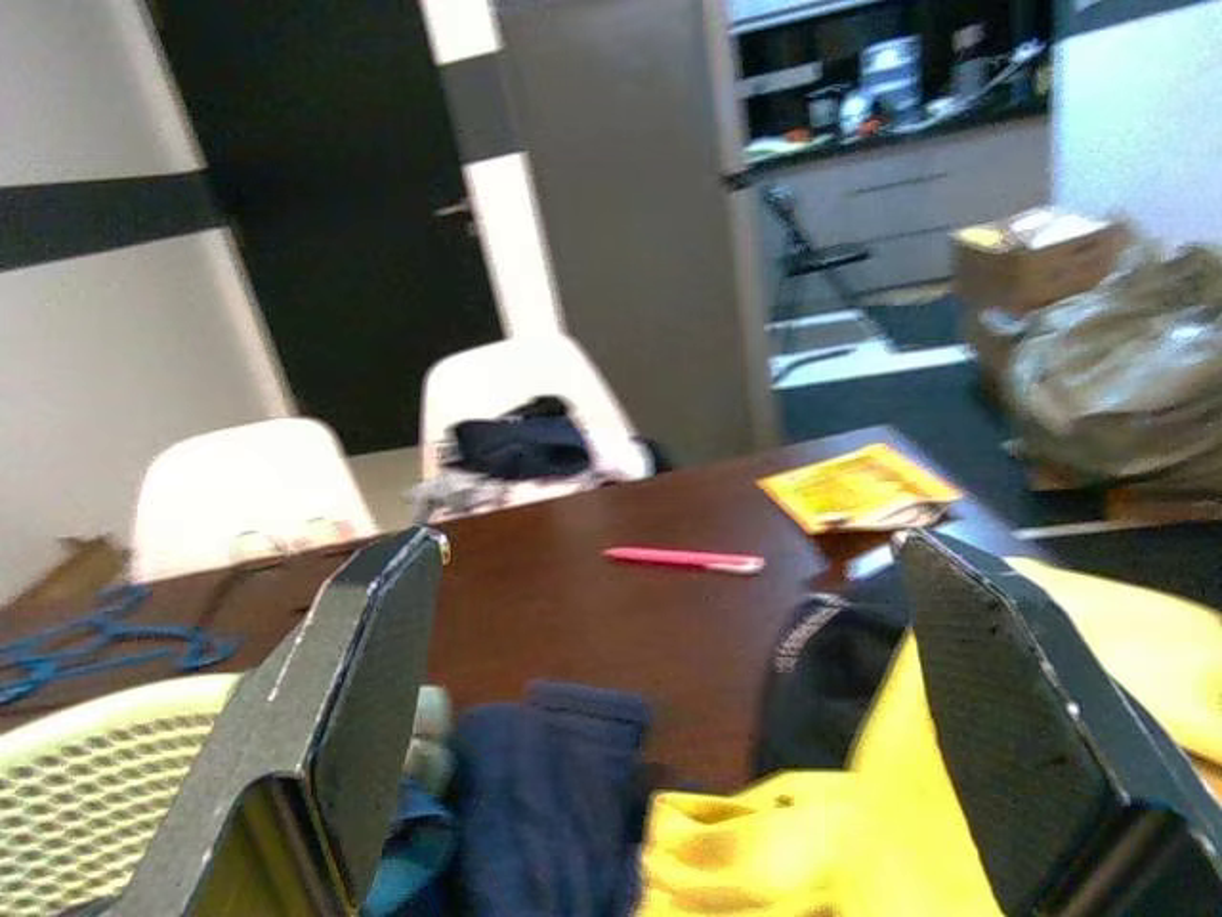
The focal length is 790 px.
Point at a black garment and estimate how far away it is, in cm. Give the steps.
Pixel: (531, 440)
Opposite edges: (456, 442), (581, 434)
Span in the image = √((581 - 456)² + (442 - 434)²) = 125 px
Physical span ≈ 18.3 cm
Distance = focal length × physical span / span in the image = 790 × 18.3 / 125 = 115.7 cm
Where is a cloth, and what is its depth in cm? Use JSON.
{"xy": [545, 782], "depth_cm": 35.0}
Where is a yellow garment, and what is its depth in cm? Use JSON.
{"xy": [770, 849], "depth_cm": 25.9}
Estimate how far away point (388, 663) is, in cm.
8.7
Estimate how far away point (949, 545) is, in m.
0.100
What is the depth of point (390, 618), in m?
0.089
